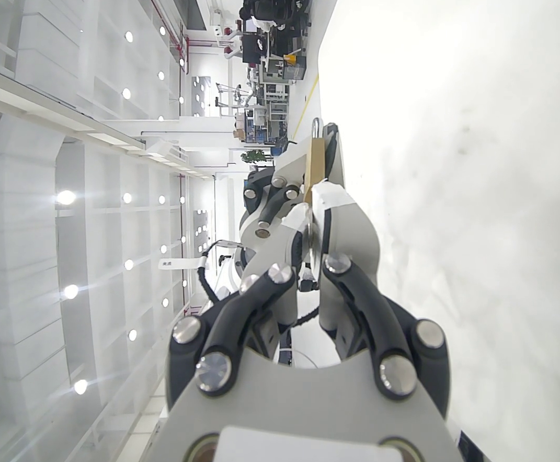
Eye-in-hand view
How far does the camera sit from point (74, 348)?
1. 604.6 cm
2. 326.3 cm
2

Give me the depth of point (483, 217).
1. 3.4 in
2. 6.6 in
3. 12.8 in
2

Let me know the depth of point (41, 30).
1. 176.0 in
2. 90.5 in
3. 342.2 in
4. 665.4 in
2

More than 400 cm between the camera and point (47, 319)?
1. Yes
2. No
2

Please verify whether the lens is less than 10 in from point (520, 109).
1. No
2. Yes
2

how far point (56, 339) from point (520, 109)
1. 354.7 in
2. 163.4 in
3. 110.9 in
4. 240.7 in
2

